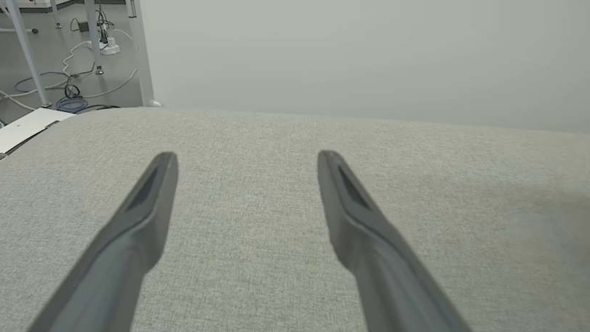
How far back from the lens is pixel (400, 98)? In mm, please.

roughly 699 mm

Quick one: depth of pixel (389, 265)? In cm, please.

roughly 7.6 cm

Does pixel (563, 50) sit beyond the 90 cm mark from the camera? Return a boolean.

false

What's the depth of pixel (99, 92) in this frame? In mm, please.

roughly 1349 mm

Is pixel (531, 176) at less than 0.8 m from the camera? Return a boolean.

true

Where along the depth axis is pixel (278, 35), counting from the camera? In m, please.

roughly 0.633 m

